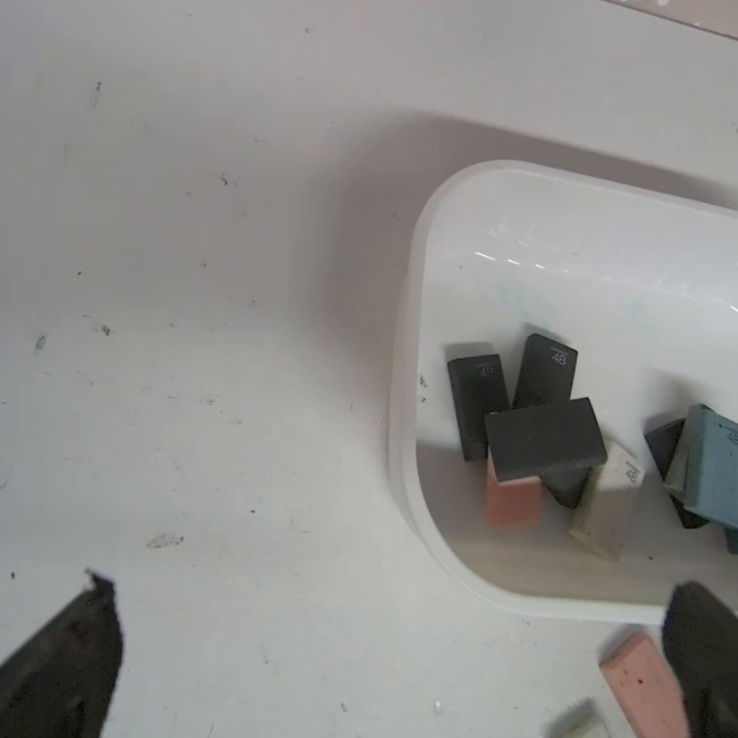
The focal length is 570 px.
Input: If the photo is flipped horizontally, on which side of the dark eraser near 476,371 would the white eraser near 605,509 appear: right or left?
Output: left
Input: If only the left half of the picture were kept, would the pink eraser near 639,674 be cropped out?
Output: yes
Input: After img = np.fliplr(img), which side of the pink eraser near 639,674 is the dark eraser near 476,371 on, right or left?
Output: right
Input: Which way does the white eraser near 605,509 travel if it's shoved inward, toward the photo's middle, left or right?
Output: left
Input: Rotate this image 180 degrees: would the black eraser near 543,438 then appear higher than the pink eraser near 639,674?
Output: no
